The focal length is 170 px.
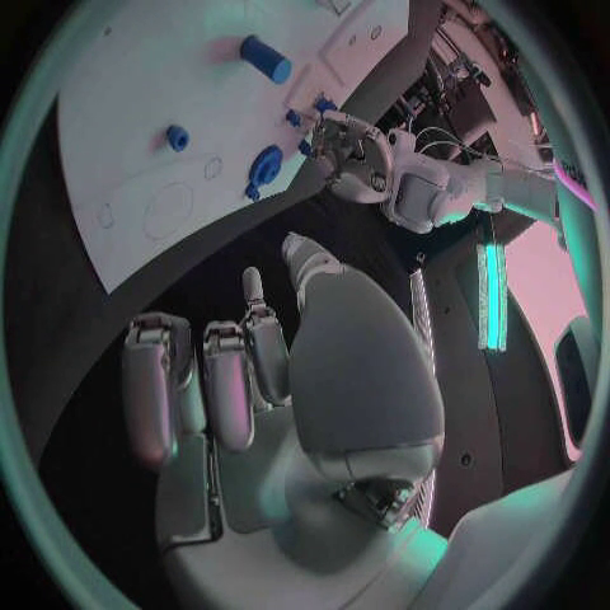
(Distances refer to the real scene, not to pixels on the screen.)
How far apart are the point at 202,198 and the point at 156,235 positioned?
0.066 m

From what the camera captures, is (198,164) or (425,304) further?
(425,304)

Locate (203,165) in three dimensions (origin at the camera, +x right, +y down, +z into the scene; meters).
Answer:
(-0.101, -0.116, 0.140)

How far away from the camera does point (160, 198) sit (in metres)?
0.119

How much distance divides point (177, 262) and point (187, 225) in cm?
7.4

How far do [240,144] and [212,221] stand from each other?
0.111 m

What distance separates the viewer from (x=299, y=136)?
0.783 ft

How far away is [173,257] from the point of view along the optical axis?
0.700ft

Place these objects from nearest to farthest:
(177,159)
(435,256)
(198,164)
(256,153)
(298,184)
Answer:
(177,159) → (198,164) → (256,153) → (298,184) → (435,256)

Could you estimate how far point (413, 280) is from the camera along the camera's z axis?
2134mm

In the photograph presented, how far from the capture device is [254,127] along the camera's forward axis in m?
0.154

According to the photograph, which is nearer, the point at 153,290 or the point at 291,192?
the point at 153,290

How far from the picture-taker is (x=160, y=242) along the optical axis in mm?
159

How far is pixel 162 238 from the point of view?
157mm

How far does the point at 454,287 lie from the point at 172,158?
92.18 inches

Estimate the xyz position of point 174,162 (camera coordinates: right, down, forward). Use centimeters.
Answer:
(-10.9, -10.0, 10.5)

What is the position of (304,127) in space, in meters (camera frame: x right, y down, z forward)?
(0.006, -0.235, 0.226)

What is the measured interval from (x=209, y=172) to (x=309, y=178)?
0.411m

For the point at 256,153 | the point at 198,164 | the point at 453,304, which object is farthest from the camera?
the point at 453,304

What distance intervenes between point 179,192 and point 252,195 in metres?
0.132

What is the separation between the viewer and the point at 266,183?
0.806 feet

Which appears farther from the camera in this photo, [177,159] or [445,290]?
[445,290]

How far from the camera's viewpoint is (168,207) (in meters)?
0.136
